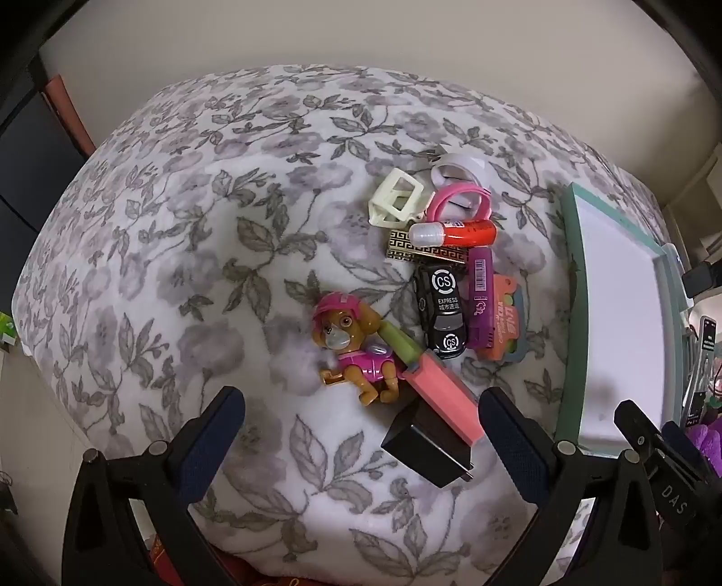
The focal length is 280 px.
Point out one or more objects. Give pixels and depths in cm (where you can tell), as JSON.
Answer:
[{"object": "grey-and-white floral fleece blanket", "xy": [158, 271], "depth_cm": 22.1}, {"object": "pink ring", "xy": [456, 201]}, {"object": "cream open-frame plastic clip", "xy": [397, 201], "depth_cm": 21.9}, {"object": "purple tube", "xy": [481, 298], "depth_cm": 18.8}, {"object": "black cube-shaped wall charger", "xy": [427, 444], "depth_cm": 13.8}, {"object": "white cap", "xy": [426, 235], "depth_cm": 19.7}]

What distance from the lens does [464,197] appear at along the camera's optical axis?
0.784ft

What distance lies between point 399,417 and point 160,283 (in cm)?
24.3

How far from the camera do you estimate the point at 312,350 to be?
200mm

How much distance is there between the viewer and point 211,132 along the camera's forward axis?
0.301m

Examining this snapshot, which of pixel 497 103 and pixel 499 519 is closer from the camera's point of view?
pixel 499 519

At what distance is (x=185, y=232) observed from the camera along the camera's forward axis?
0.236 meters

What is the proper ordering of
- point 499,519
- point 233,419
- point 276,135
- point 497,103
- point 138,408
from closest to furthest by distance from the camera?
point 233,419 → point 499,519 → point 138,408 → point 276,135 → point 497,103

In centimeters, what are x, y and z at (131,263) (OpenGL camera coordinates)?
(-25.2, 5.2, -22.5)

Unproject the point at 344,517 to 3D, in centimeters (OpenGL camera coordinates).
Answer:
(-1.1, -14.8, -15.7)

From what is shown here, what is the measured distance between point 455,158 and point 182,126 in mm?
434

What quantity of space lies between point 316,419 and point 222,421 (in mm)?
108

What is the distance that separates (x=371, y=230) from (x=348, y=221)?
2.3 cm

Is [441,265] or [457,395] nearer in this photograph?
[457,395]

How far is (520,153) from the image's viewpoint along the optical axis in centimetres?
28.7

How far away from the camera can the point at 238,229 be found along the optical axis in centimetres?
23.6

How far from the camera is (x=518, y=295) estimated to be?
19.7 centimetres

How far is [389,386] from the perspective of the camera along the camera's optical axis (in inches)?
6.83
